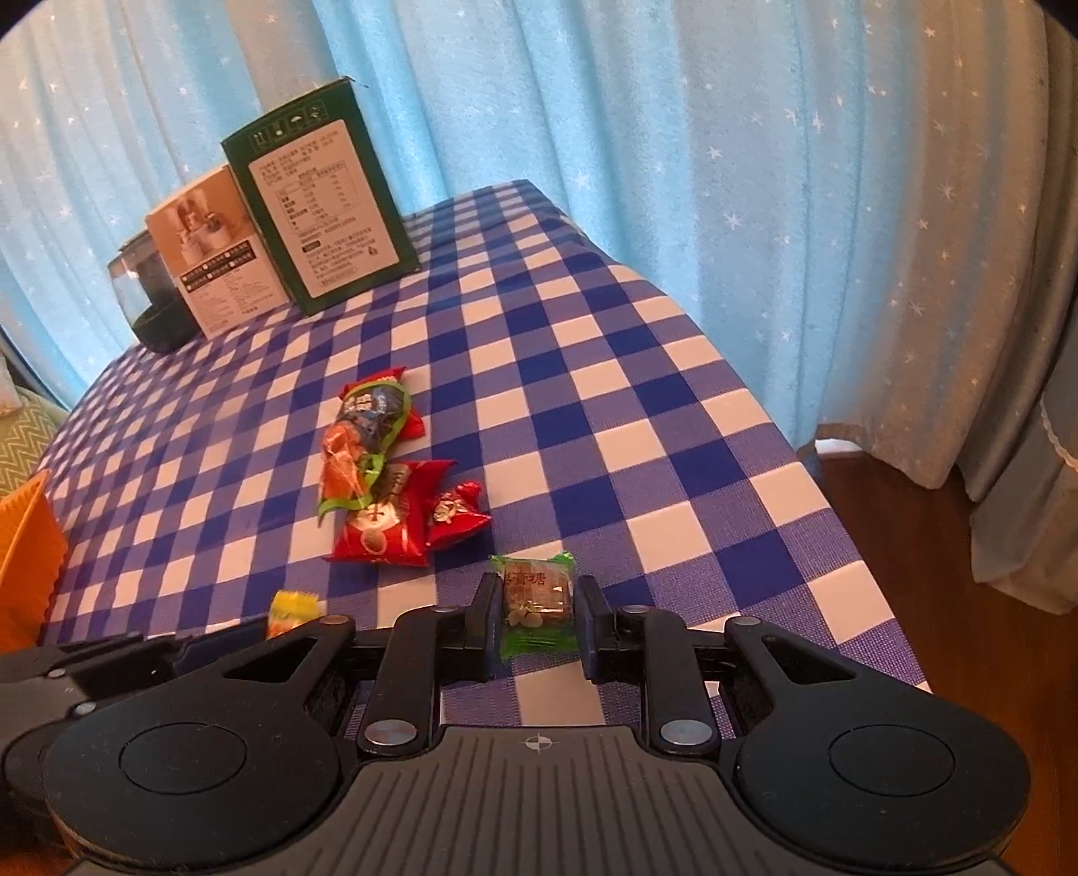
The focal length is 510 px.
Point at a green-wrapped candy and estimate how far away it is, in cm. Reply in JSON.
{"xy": [537, 602], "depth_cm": 13.2}
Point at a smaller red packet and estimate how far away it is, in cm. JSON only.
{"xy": [455, 516], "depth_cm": 21.0}
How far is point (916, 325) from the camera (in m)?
0.781
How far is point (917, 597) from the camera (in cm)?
83.0
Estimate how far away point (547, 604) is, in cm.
13.1
